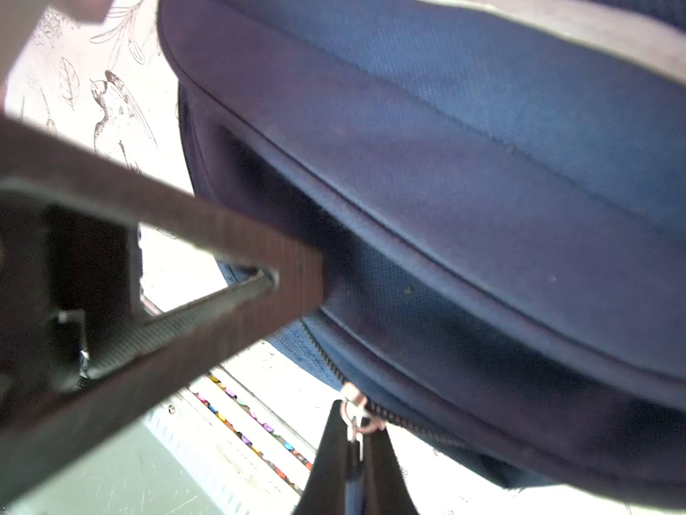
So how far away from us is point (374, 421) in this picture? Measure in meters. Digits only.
0.08

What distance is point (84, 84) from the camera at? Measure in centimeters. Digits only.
30

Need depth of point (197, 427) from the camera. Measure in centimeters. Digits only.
30

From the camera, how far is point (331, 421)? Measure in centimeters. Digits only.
8

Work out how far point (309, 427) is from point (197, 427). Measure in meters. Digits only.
0.13

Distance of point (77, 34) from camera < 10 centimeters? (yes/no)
no

